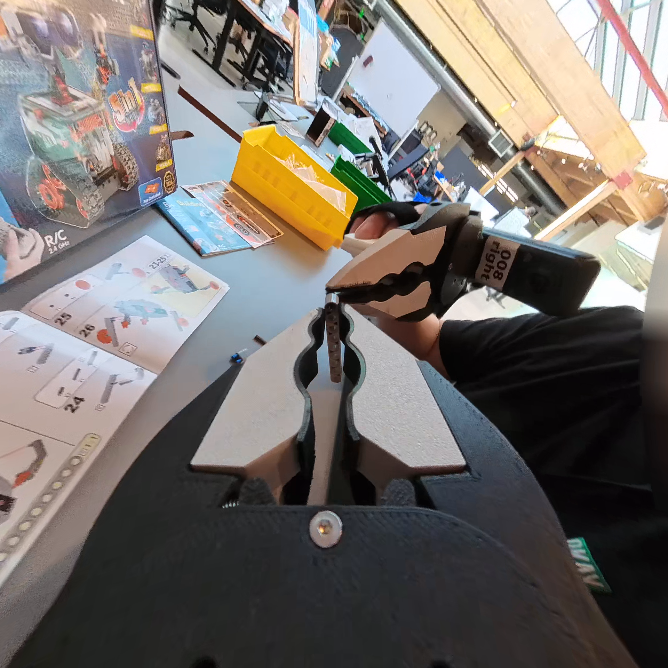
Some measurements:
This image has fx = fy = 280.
pixel (618, 511) distance from lens (m):
0.225
greater camera distance (pixel (121, 247), pixel (494, 324)):
pixel (494, 324)
pixel (479, 453) depth (m):
0.066
pixel (456, 420) distance to camera (m):
0.075
pixel (140, 86)/pixel (66, 71) farther from lens:
pixel (140, 86)
Euclidean distance pixel (140, 86) to pixel (456, 420) (m):
0.477
